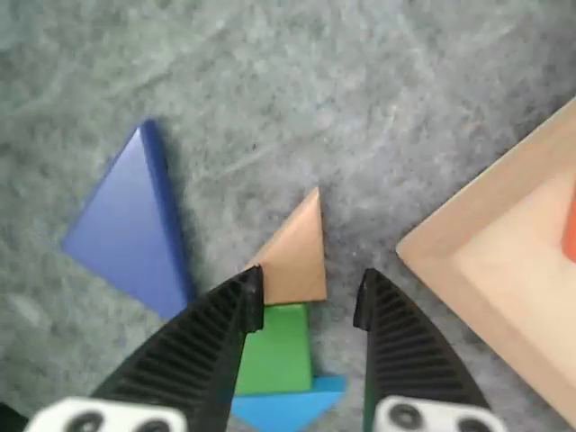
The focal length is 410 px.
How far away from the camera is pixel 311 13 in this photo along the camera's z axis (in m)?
0.104

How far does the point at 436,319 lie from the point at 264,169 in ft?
0.255

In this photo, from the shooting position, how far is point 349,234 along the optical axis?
0.128 metres

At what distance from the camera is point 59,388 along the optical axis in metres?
0.152

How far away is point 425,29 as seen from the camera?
105mm

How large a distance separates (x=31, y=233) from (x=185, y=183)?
2.04 inches

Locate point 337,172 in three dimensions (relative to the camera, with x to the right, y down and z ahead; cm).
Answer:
(1.6, -1.1, 12.0)

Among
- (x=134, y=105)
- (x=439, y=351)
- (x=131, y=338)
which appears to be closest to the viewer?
(x=439, y=351)

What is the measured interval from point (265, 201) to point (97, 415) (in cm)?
7.0

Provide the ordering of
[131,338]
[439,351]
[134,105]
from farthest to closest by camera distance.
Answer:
[131,338] > [134,105] > [439,351]

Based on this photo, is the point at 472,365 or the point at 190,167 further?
the point at 472,365

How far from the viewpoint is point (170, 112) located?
4.48 inches

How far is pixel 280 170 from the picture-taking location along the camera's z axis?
12.0 centimetres

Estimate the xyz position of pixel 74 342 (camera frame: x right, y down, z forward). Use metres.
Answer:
(-0.073, 0.046, 0.144)

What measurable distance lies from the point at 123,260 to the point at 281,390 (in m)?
0.069

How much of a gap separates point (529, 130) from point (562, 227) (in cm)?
3.3

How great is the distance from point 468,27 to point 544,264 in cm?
7.7

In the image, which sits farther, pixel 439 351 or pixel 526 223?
pixel 526 223

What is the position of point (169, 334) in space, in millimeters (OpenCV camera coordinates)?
(-26, 28, 94)

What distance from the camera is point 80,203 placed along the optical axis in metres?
0.124

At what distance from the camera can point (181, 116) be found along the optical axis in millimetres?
114

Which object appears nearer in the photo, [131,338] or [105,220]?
[105,220]

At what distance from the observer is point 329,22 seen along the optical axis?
10.5cm
